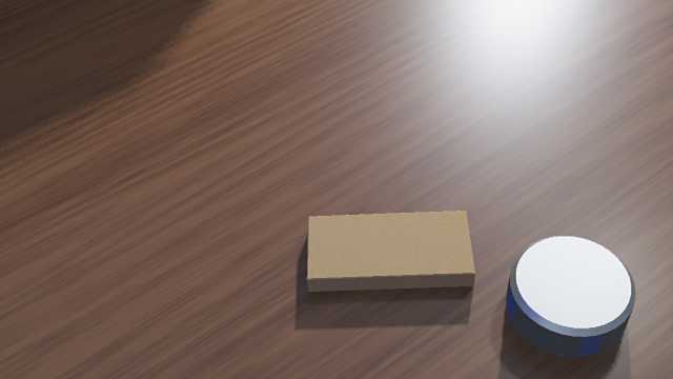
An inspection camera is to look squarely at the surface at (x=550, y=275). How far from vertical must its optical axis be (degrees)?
0 degrees
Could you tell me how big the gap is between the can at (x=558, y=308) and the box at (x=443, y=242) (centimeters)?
2.4 centimetres
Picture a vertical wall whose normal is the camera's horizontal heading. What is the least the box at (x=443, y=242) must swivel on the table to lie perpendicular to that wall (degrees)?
87 degrees
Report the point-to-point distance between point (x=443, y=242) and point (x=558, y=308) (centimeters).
10.4 centimetres
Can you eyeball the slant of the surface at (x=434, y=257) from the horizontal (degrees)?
0 degrees
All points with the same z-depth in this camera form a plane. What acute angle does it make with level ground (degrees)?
42 degrees
